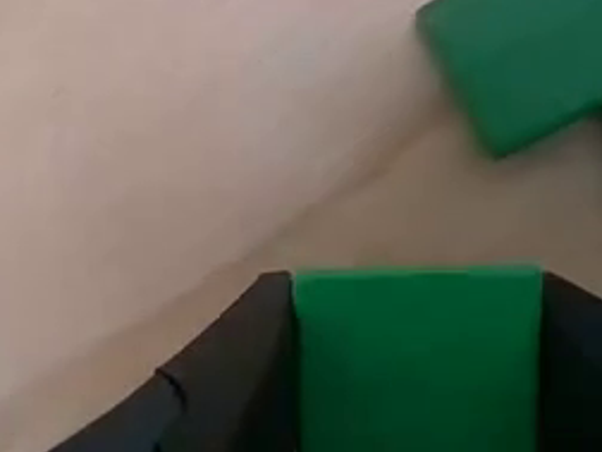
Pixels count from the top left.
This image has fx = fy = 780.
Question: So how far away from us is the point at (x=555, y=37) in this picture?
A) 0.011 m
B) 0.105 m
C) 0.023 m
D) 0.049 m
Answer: B

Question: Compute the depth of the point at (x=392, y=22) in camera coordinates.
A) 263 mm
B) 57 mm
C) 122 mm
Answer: C

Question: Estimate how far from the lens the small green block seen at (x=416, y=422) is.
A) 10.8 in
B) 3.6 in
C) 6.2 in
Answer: B

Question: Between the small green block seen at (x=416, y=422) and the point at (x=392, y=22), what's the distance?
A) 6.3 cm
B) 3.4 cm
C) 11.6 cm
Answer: A

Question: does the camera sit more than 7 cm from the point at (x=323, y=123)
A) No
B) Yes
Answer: B

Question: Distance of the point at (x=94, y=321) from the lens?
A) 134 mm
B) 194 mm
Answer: A

